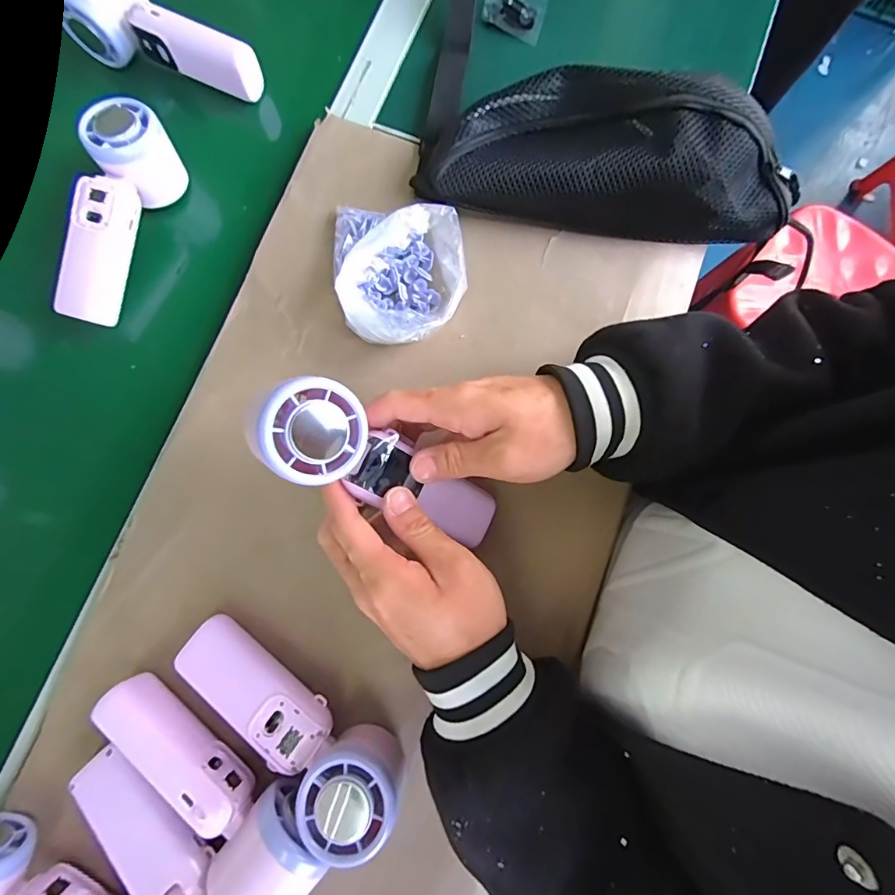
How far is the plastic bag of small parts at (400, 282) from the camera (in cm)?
35.8
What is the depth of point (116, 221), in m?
0.340
